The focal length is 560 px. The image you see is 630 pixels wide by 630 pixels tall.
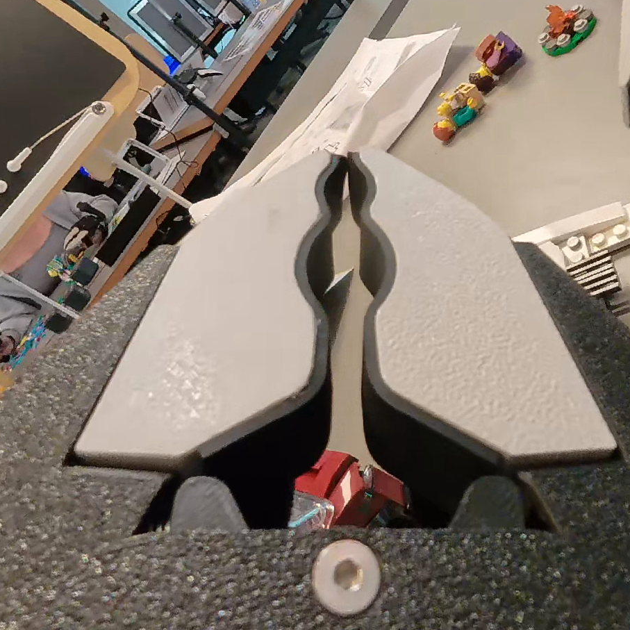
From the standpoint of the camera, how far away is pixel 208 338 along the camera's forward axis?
8.2 centimetres

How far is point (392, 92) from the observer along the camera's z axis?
37.2 cm

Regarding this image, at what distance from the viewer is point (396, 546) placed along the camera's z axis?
0.188ft

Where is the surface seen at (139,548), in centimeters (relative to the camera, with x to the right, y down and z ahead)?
(-1.6, 2.0, 5.9)

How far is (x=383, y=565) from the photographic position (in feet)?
0.186

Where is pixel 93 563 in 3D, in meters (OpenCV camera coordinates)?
(-0.020, 0.021, 0.058)

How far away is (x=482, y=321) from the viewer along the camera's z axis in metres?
0.081

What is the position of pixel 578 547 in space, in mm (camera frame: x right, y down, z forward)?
(25, 21, 56)

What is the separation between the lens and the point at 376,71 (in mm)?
459

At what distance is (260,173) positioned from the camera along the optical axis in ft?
1.809

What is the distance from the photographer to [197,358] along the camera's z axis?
0.079m

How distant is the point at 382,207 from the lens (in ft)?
0.334
